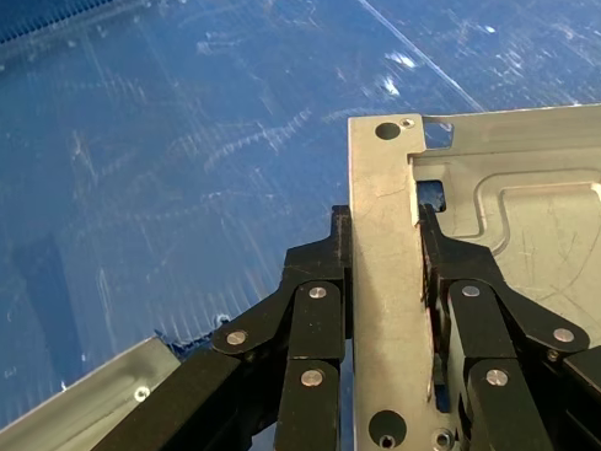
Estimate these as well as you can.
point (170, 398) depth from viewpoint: 9 cm.
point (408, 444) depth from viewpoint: 11 cm.
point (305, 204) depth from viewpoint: 19 cm.
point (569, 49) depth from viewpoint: 21 cm.
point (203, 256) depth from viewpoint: 19 cm.
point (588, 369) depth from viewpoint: 9 cm.
